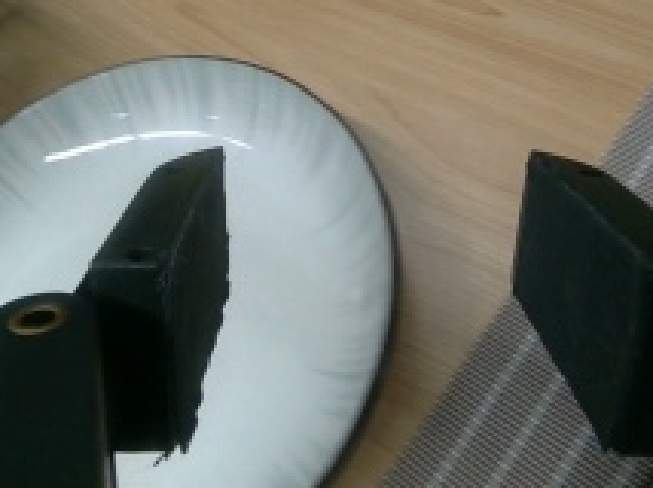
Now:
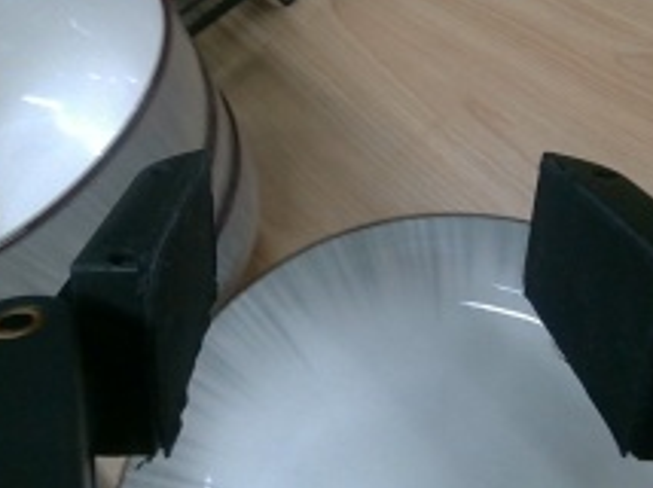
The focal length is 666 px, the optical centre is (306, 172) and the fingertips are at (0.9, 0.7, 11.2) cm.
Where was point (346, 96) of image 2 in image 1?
[85, 21]
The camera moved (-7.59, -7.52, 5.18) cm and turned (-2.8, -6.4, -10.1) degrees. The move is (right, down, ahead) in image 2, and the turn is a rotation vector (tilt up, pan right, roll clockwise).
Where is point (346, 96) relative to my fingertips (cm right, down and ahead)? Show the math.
Match in image 1: (85, 21)
Lens distortion: small
Without the rotation = (85, 21) rotated by (2.8, 6.4, 10.1) degrees = (194, -38)
Parallax in x = 194 - 346 = -152 px
Pixels from centre = 194 - 306 = -112 px
Depth = (focal length × move right - pixels from centre × move ahead) / parallax = (666 × (-7.59) - (-112) × 5.18) / (-152) = (-5054.94 - (-580.16)) / (-152) = -4474.78 / (-152) = 29.4 cm
Right of the camera = (x - centre x) × depth / focal length = (346 - 306) × 29.4 / 666 = 1.8 cm
Down from the camera = (y - centre y) × depth / focal length = (96 - 172) × 29.4 / 666 = -3.4 cm
From the fingertips = (right, down, depth) - fingertips = (1.8, -3.4, 29.4) - (0.9, 0.7, 11.2) = (0.9, -4.1, 18.2) cm
Would the fingertips close on that exact spot? no
